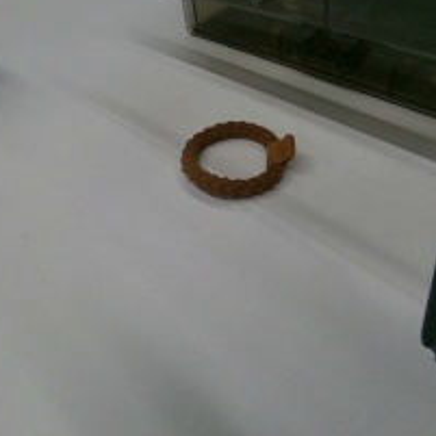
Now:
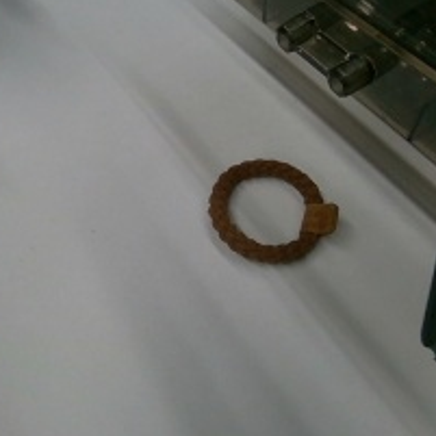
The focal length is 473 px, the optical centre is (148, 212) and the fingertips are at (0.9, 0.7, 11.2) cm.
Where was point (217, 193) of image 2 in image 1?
[187, 154]
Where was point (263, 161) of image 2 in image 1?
[222, 124]
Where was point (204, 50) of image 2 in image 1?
[154, 70]
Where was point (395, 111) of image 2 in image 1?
[312, 1]
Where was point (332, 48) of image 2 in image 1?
out of view
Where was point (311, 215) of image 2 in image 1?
[272, 152]
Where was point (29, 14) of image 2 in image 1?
out of view
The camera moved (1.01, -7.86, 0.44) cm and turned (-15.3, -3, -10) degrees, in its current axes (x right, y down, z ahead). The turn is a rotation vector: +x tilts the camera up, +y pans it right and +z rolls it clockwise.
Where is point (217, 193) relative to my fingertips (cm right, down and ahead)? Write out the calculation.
Same point in image 1: (187, 154)
Lens distortion: small
With the camera's turn undone = (187, 154) rotated by (15.3, 3, 10) degrees = (238, 29)
Shift in y = 29 − 193 = -164 px
Pixels from centre = 29 − 212 = -183 px
Depth = (focal length × move down − pixels from centre × move ahead) / shift = (473 × (-7.86) − (-183) × 0.44) / (-164) = (-3717.78 − (-80.52)) / (-164) = -3637.26 / (-164) = 22.2 cm
Right of the camera = (x − centre x) × depth / focal length = (217 − 148) × 22.2 / 473 = 3.2 cm
Down from the camera = (y − centre y) × depth / focal length = (193 − 212) × 22.2 / 473 = -0.9 cm
From the fingertips = (right, down, depth) − fingertips = (3.2, -0.9, 22.2) − (0.9, 0.7, 11.2) = (2.3, -1.6, 11.0) cm
Between the fingers? no
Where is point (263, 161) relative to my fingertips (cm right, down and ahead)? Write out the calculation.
Same point in image 1: (222, 124)
Lens distortion: small
With the camera's turn undone = (222, 124) rotated by (15.3, 3, 10) degrees = (283, 0)
Shift in y = 0 − 161 = -161 px
Pixels from centre = 0 − 212 = -212 px
Depth = (focal length × move down − pixels from centre × move ahead) / shift = (473 × (-7.86) − (-212) × 0.44) / (-161) = (-3717.78 − (-93.28)) / (-161) = -3624.5 / (-161) = 22.5 cm
Right of the camera = (x − centre x) × depth / focal length = (263 − 148) × 22.5 / 473 = 5.5 cm
Down from the camera = (y − centre y) × depth / focal length = (161 − 212) × 22.5 / 473 = -2.4 cm
From the fingertips = (right, down, depth) − fingertips = (5.5, -2.4, 22.5) − (0.9, 0.7, 11.2) = (4.6, -3.1, 11.3) cm
Between the fingers? no
